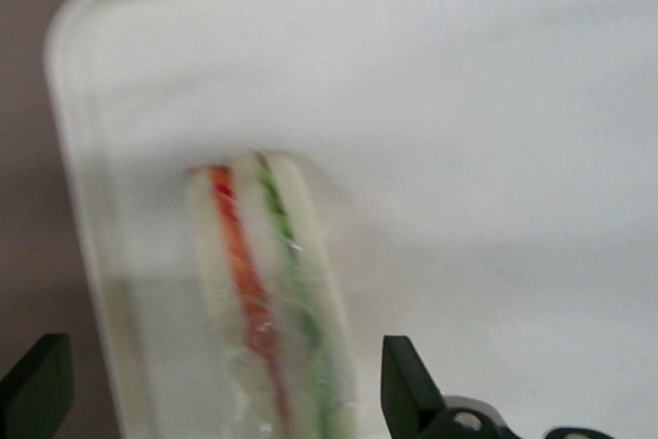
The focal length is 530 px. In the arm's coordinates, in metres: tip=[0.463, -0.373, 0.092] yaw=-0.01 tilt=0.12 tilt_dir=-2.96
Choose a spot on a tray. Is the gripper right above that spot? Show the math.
Tray: pixel (513, 99)
Spot straight below the gripper: (245, 304)
Error right in the picture ≈ 0.106 m
Error up in the picture ≈ 0.070 m
Picture right, in the arm's axes = (cos(yaw), sin(yaw)) = (cos(-0.01), sin(-0.01)) = (1.000, -0.010)
Picture up, in the arm's axes = (-sin(yaw), cos(yaw)) = (0.010, 1.000)
Move = error right * picture right + error up * picture up = 0.106 * (1.000, -0.010) + 0.070 * (0.010, 1.000) = (0.107, 0.069) m
New position = tip + move = (0.463, -0.373) + (0.107, 0.069) = (0.570, -0.304) m
Distance to move = sqrt(0.107^2 + 0.069^2) = 0.127 m
Lined up (within 0.02 m)? 0.127 >= 0.02, so no
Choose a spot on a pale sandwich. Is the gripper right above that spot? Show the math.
Pale sandwich: pixel (273, 317)
Spot straight below the gripper: (245, 304)
Error right in the picture ≈ 0.011 m
Error up in the picture ≈ -0.004 m
Picture right, in the arm's axes = (cos(yaw), sin(yaw)) = (cos(-0.01), sin(-0.01)) = (1.000, -0.010)
Picture up, in the arm's axes = (-sin(yaw), cos(yaw)) = (0.010, 1.000)
Move = error right * picture right + error up * picture up = 0.011 * (1.000, -0.010) + (-0.004) * (0.010, 1.000) = (0.011, -0.004) m
New position = tip + move = (0.463, -0.373) + (0.011, -0.004) = (0.474, -0.377) m
Distance to move = sqrt(0.011^2 + (-0.004)^2) = 0.012 m
Lined up (within 0.02 m)? 0.012 < 0.02, so yes
